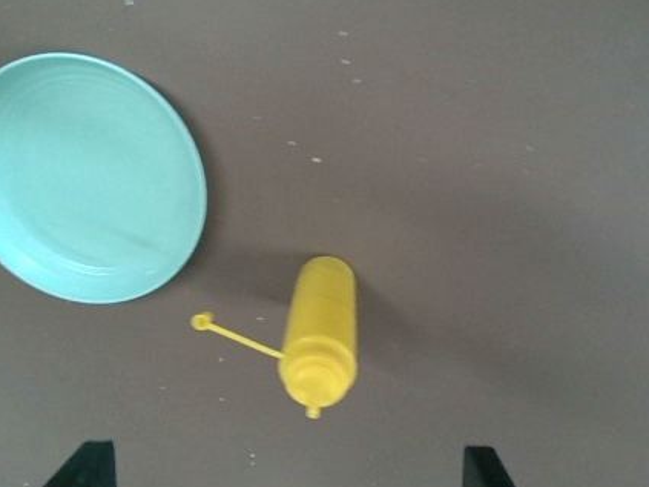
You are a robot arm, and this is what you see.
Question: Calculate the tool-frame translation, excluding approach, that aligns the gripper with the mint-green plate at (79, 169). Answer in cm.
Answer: 19.0 cm left, 8.1 cm up

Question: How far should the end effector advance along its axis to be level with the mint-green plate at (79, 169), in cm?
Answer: 32.4 cm

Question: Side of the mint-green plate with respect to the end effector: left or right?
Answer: left

